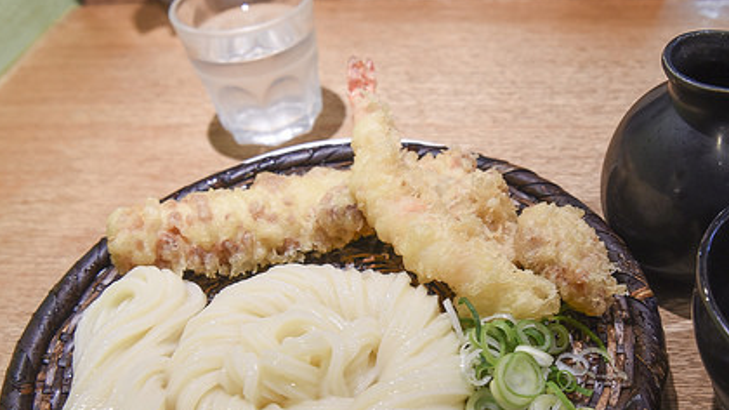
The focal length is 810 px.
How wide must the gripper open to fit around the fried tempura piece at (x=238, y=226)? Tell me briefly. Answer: 3.8 cm wide.
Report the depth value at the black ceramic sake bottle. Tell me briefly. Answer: About 34.1 cm.
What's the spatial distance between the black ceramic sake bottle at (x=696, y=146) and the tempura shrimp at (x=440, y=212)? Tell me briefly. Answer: About 11.3 cm apart.
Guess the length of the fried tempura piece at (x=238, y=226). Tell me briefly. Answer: Best guess, 11.7 cm.
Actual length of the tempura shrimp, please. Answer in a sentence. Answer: It measures roughly 14.0 cm.
